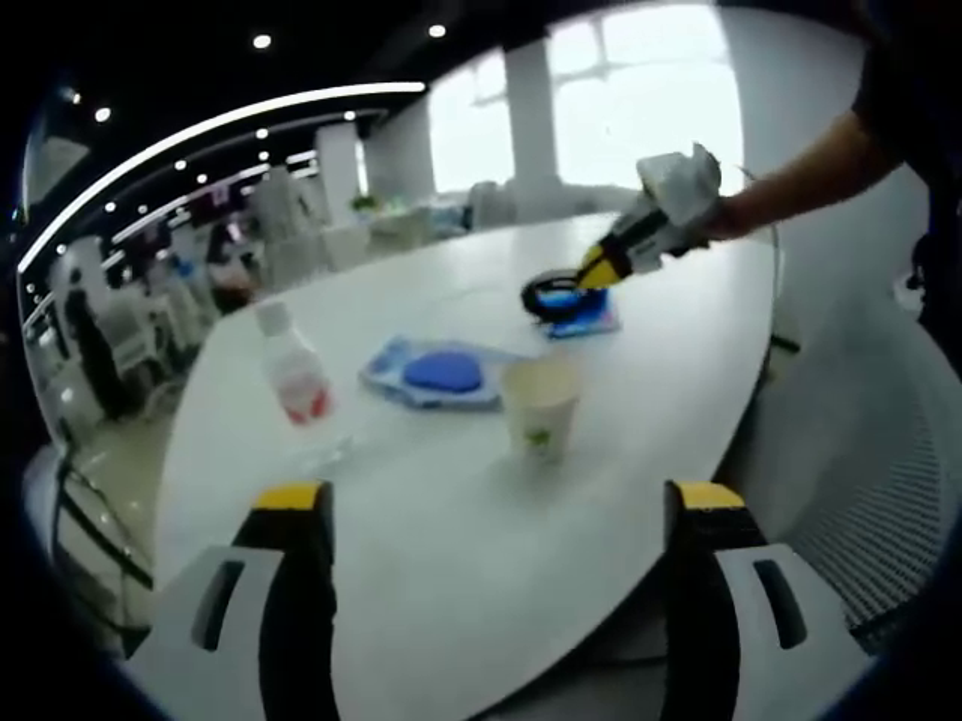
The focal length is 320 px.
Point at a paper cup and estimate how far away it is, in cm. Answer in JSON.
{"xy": [538, 389], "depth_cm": 26.3}
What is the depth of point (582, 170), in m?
2.49
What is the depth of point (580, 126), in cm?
227.1
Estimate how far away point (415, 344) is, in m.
0.47
